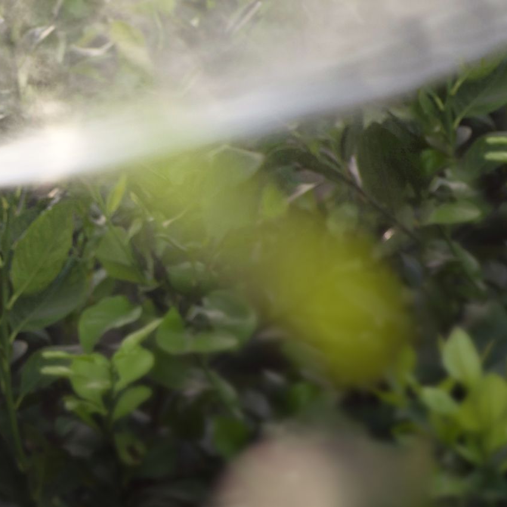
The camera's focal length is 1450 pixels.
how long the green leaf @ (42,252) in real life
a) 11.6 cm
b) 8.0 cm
a

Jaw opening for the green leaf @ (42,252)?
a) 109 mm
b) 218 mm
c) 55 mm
c

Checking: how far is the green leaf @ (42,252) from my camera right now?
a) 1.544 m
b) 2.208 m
a

